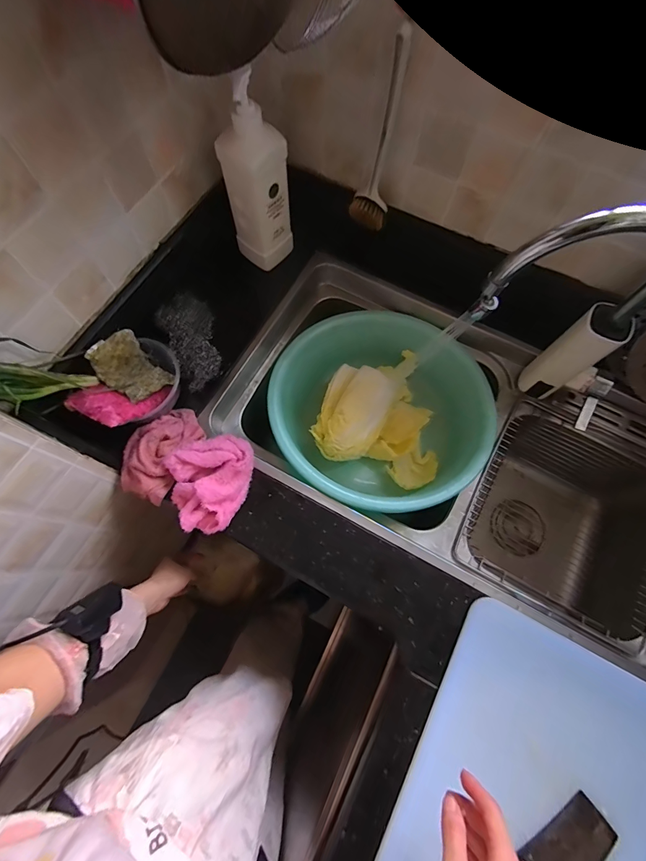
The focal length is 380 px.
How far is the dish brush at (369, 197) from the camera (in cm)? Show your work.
Edges: (413, 23), (359, 224)
Real span across the view ≈ 28.8 cm
Apparent span = √((413 − 359)² + (224 − 23)²) = 208 px
Depth = focal length × real span / apparent span = 380 × 28.8 / 208 = 52.6 cm
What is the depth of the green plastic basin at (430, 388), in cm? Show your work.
Edges: (266, 408), (496, 408)
Real span across the view ≈ 41.7 cm
Apparent span = 496 − 266 = 230 px
Depth = focal length × real span / apparent span = 380 × 41.7 / 230 = 68.9 cm
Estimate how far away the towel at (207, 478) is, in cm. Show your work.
Edges: (207, 438), (207, 535)
Real span across the view ≈ 14.2 cm
Apparent span = 535 − 438 = 97 px
Depth = focal length × real span / apparent span = 380 × 14.2 / 97 = 55.6 cm
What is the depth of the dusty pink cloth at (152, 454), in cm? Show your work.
Edges: (185, 409), (131, 493)
Real span across the view ≈ 15.3 cm
Apparent span = √((185 − 131)² + (493 − 409)²) = 100 px
Depth = focal length × real span / apparent span = 380 × 15.3 / 100 = 58.1 cm
